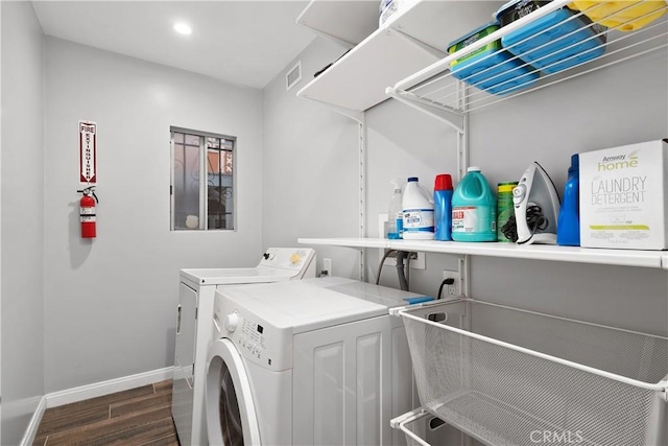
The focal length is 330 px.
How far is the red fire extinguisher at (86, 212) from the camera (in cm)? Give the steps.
Edges: (87, 186), (90, 239)
Physical size across the view ≈ 38.4 cm
Apparent size = sqrt((90 - 87)^2 + (239 - 186)^2) = 53 px
Depth = focal length * physical size / apparent size = 330 * 38.4 / 53 = 239.1 cm
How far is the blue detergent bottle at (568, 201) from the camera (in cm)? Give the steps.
Edges: (572, 154), (572, 246)
Physical size across the view ≈ 25.0 cm
Apparent size = 246 - 154 = 92 px
Depth = focal length * physical size / apparent size = 330 * 25.0 / 92 = 89.7 cm
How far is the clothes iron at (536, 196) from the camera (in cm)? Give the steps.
Edges: (536, 161), (536, 244)
Physical size across the view ≈ 25.1 cm
Apparent size = 244 - 161 = 83 px
Depth = focal length * physical size / apparent size = 330 * 25.1 / 83 = 99.8 cm
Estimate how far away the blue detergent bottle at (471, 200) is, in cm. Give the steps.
Edges: (474, 166), (474, 242)
Physical size across the view ≈ 26.2 cm
Apparent size = 242 - 166 = 76 px
Depth = focal length * physical size / apparent size = 330 * 26.2 / 76 = 113.8 cm
